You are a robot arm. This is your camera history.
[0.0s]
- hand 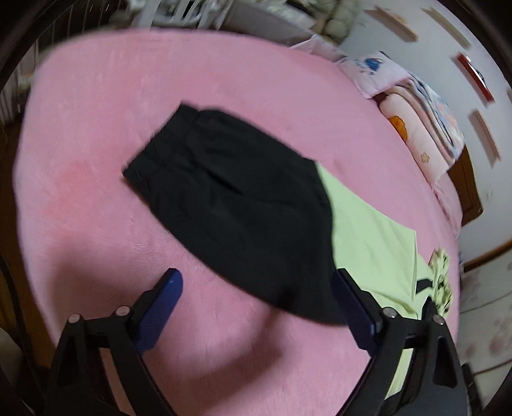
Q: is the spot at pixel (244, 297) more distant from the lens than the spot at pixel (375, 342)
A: yes
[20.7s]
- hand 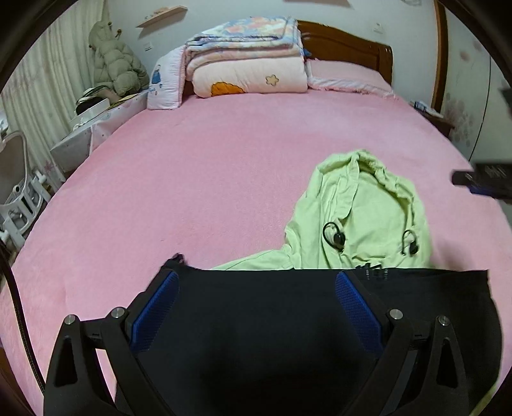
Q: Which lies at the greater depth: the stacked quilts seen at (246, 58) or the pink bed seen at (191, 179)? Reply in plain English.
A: It's the stacked quilts.
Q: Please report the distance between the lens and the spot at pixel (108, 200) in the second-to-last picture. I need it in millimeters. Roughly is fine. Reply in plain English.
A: Roughly 125 millimeters from the viewpoint.
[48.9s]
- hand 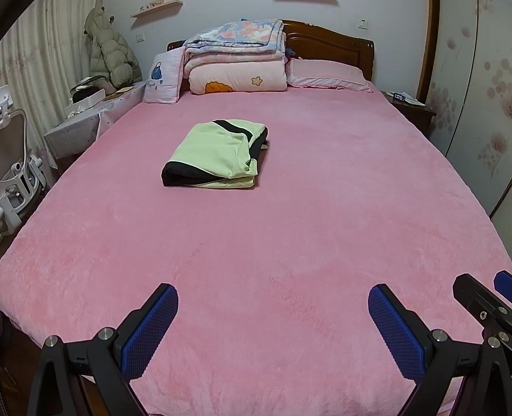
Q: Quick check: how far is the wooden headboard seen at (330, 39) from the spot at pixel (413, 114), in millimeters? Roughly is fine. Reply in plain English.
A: It comes to 912 millimeters.
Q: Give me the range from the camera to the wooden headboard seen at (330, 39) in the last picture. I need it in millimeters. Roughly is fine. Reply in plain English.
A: Estimated at 1405 millimeters.
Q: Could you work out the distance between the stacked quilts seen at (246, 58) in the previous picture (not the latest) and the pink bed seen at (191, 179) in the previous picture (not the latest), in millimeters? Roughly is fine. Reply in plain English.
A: Estimated: 795 millimeters.
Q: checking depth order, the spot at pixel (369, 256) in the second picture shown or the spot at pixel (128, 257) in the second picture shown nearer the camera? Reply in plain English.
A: The spot at pixel (369, 256) in the second picture shown sits closer.
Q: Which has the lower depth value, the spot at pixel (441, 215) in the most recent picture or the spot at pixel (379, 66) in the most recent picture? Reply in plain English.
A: the spot at pixel (441, 215) in the most recent picture
